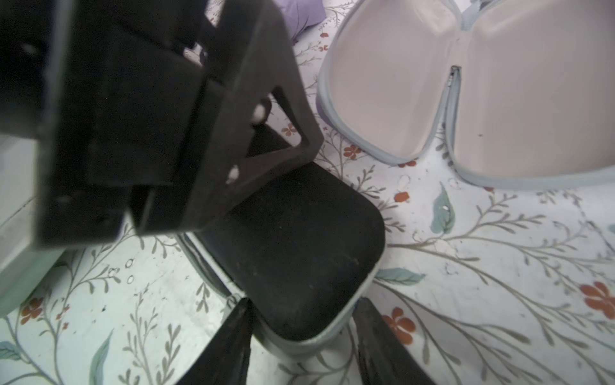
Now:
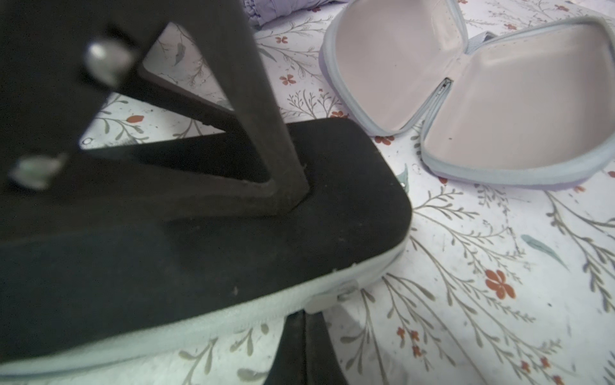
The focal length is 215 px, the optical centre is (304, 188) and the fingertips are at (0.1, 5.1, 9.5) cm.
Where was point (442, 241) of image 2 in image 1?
[514, 263]
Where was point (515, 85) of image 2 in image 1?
[532, 45]
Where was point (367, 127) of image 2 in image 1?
[384, 158]
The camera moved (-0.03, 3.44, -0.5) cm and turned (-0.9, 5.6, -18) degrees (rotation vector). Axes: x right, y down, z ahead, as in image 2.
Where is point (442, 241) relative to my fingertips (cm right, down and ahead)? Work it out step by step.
Same point in image 1: (514, 263)
Lens distortion: small
With the camera's turn undone = (514, 263) rotated by (0.9, -5.6, 18) degrees = (446, 307)
Parallax in y = 307 - 241 = 66 px
Pixels from centre = 307 - 188 = 119 px
Depth = (focal length * move down - pixels from centre * move ahead) / parallax = (215 * 3.44 - 119 * (-0.5)) / 66 = (739.6 - (-59.5)) / 66 = 799.1 / 66 = 12.1 cm
Right of the camera ≈ 7.8 cm
Down from the camera ≈ 2.8 cm
Offset = (right, down, depth) - fingertips = (7.8, 2.8, 12.1) - (0.1, 5.1, 9.5) = (7.7, -2.3, 2.6) cm
Would closing now pinch that exact spot? no
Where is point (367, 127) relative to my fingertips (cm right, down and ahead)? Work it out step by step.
Same point in image 1: (384, 158)
Lens distortion: small
With the camera's turn undone = (384, 158) rotated by (0.9, -5.6, 18) degrees = (367, 178)
Parallax in y = 178 - 127 = 51 px
Pixels from centre = 178 - 188 = -10 px
Depth = (focal length * move down - pixels from centre * move ahead) / parallax = (215 * 3.44 - (-10) * (-0.5)) / 51 = (739.6 - 5) / 51 = 734.6 / 51 = 14.4 cm
Right of the camera ≈ 4.2 cm
Down from the camera ≈ -3.8 cm
Offset = (right, down, depth) - fingertips = (4.2, -3.8, 14.4) - (0.1, 5.1, 9.5) = (4.1, -8.9, 4.9) cm
Would closing now pinch that exact spot? no
